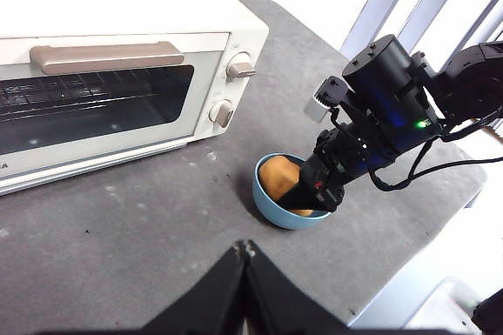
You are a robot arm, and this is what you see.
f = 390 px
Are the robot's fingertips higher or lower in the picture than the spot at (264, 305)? higher
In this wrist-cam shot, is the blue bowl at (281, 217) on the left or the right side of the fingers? right
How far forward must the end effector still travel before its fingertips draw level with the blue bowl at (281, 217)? 34.5 centimetres
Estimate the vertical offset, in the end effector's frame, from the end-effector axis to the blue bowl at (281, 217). 15.6 centimetres down
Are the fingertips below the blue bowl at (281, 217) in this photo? yes
